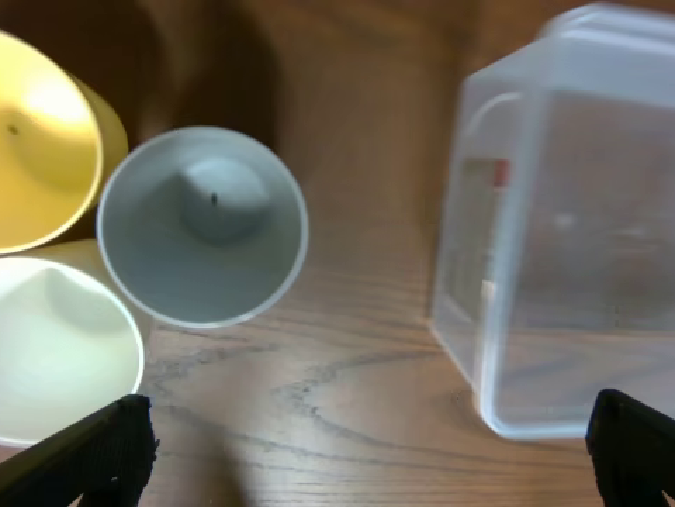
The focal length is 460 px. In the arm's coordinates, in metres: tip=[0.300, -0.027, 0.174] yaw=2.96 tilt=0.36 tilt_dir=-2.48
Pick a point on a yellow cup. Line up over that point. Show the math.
Yellow cup: pixel (18, 138)
Where the gripper would land: (285, 254)
Gap right in the image ≈ -0.129 m
Gap up in the image ≈ 0.063 m
Image right, in the arm's axes = (cos(yaw), sin(yaw)) = (cos(2.96), sin(2.96)) = (-0.984, 0.181)
Image up, in the arm's axes = (-sin(yaw), cos(yaw)) = (-0.181, -0.984)
Move = gap right × image right + gap up × image up = -0.129 × (-0.984, 0.181) + 0.063 × (-0.181, -0.984) = (0.116, -0.085) m
Goal = tip + move = (0.300, -0.027) + (0.116, -0.085) = (0.416, -0.112) m
Length of the move = √(0.116² + (-0.085)²) = 0.144 m
Lined up already (within 0.02 m)? 0.144 ≥ 0.02, so no
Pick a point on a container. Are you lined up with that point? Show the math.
Container: pixel (622, 265)
Where the gripper would land: (285, 254)
Gap right in the image ≈ 0.240 m
Gap up in the image ≈ -0.016 m
Image right, in the arm's axes = (cos(yaw), sin(yaw)) = (cos(2.96), sin(2.96)) = (-0.984, 0.181)
Image up, in the arm's axes = (-sin(yaw), cos(yaw)) = (-0.181, -0.984)
Move = gap right × image right + gap up × image up = 0.240 × (-0.984, 0.181) + (-0.016) × (-0.181, -0.984) = (-0.233, 0.059) m
Goal = tip + move = (0.300, -0.027) + (-0.233, 0.059) = (0.067, 0.032) m
Length of the move = √((-0.233)² + 0.059²) = 0.240 m
Lined up (within 0.02 m)? 0.240 ≥ 0.02, so no
